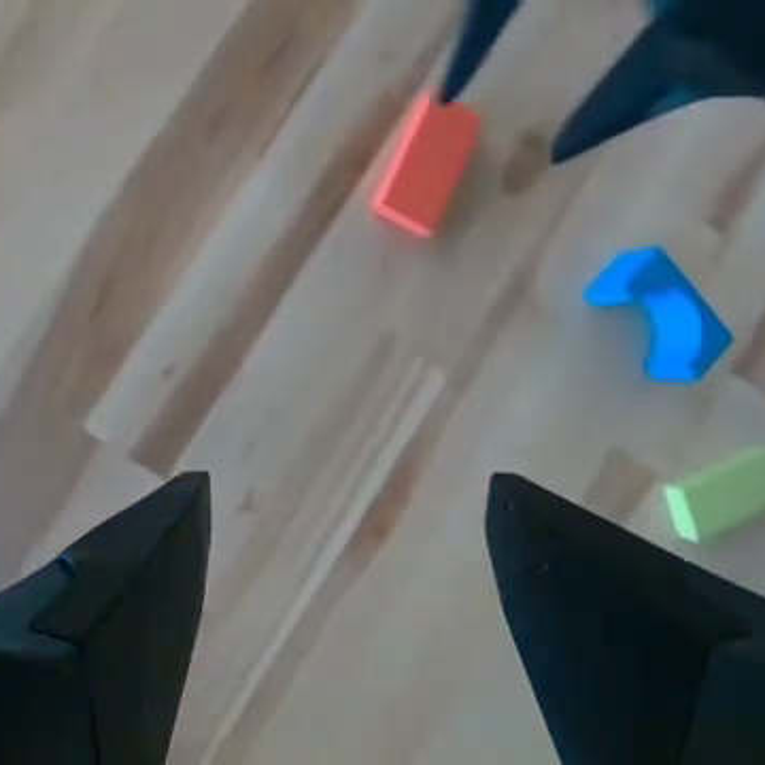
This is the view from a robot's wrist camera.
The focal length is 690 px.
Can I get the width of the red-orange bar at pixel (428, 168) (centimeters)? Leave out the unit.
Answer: 3.2
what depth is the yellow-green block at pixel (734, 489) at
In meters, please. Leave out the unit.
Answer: 0.348
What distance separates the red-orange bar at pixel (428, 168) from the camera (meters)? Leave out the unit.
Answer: 0.312
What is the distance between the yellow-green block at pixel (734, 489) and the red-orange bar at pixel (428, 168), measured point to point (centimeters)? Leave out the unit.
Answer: 22.6
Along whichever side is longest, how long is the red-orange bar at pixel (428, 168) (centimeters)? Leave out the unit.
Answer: 6.1
